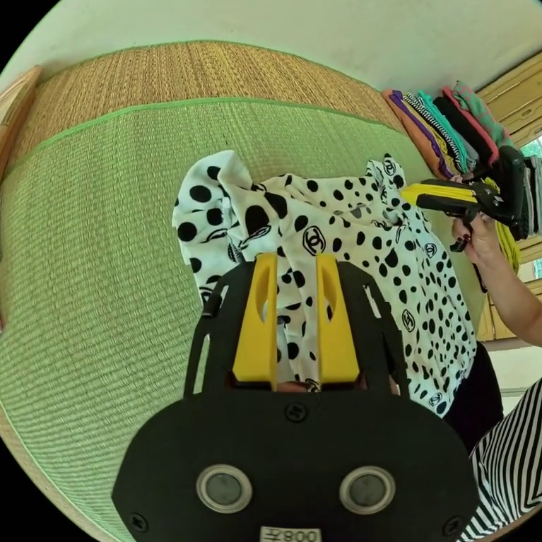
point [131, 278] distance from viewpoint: 17.4 cm
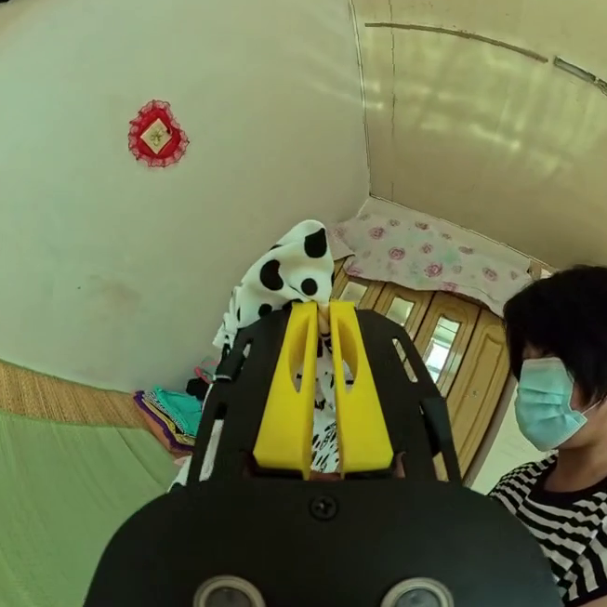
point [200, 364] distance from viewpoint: 153.1 cm
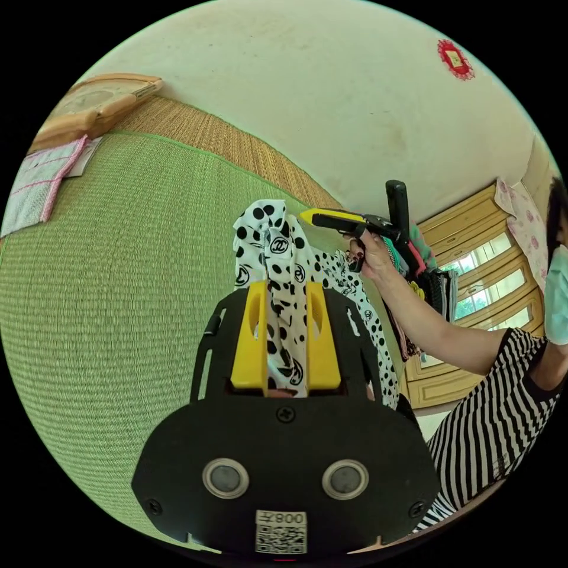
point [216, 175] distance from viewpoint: 26.1 cm
